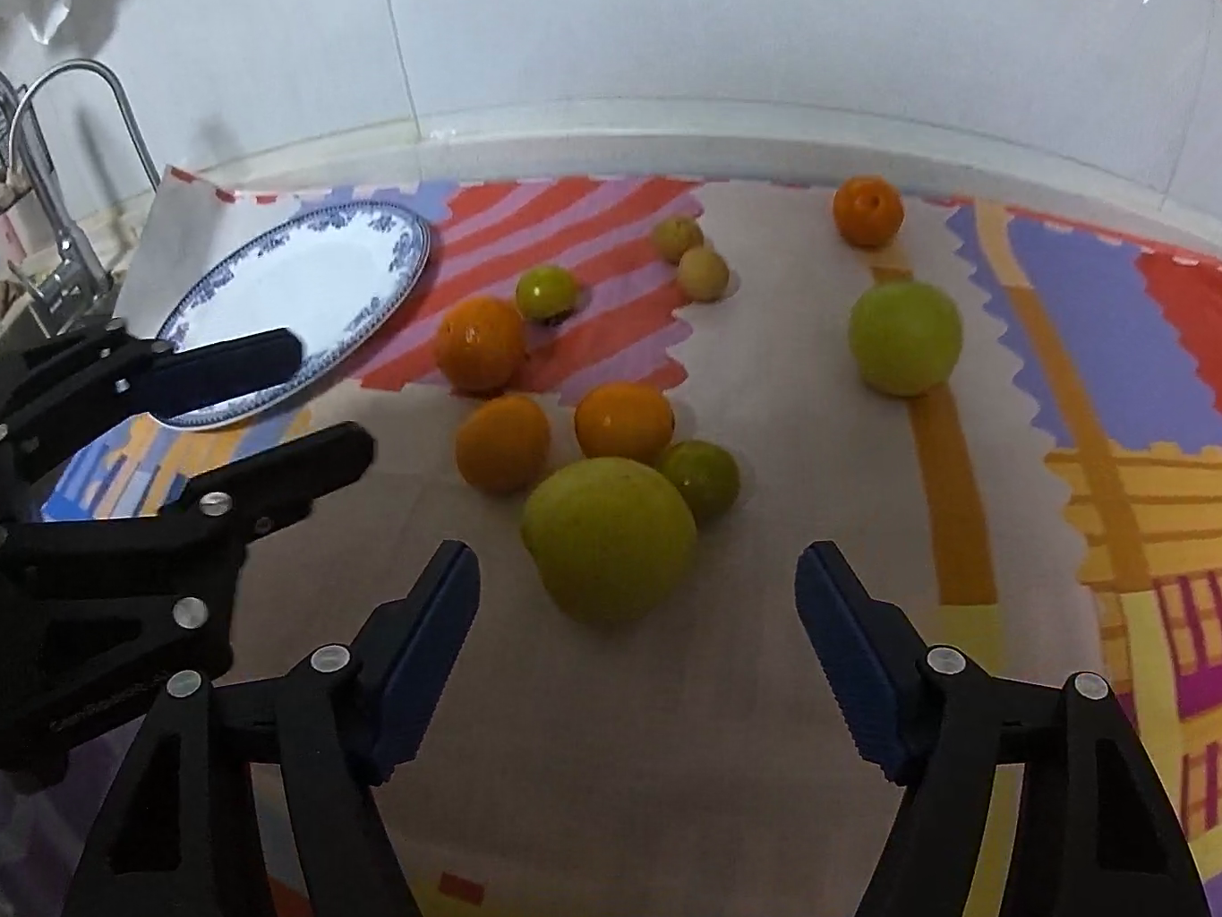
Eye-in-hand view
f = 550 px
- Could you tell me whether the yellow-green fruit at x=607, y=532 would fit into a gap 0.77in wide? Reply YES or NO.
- NO
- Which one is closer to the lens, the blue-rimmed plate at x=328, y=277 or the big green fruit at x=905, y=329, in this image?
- Should be the big green fruit.
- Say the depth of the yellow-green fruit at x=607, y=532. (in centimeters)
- 14.1cm.
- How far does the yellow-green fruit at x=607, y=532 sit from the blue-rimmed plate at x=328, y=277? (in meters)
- Around 0.282m, point to point.
